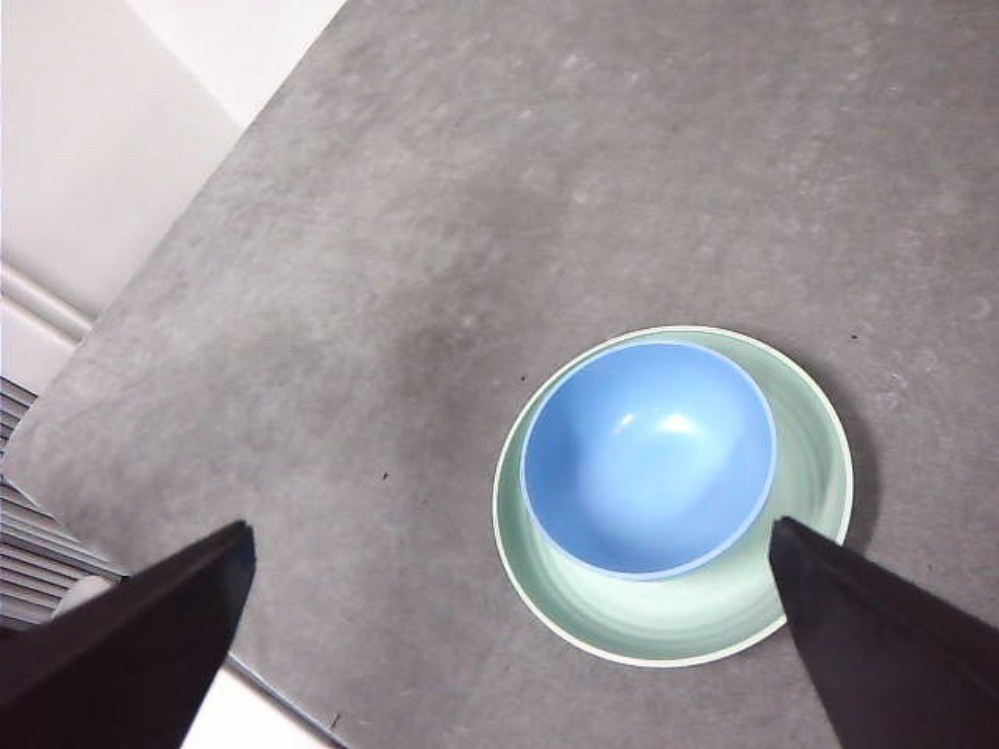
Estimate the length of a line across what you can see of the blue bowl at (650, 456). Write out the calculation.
Physical span ≈ 13.7 cm
Opposite edges: (559, 548), (739, 368)
Apparent span = sqrt((739 - 559)^2 + (548 - 368)^2) = 255 px
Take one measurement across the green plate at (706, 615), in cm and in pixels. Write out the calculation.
Physical span ≈ 20.0 cm
Opposite edges: (566, 638), (772, 348)
Apparent span = sqrt((772 - 566)^2 + (638 - 348)^2) = 356 px
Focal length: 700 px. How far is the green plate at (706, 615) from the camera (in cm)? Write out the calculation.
Distance = focal length * physical span / apparent span = 700 * 20.0 / 356 = 39.3 cm
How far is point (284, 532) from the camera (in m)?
0.524
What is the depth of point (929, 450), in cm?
36.7
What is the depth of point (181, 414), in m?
0.650
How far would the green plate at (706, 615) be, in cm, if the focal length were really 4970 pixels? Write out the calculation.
Distance = focal length * physical span / apparent span = 4970 * 20.0 / 356 = 279.2 cm
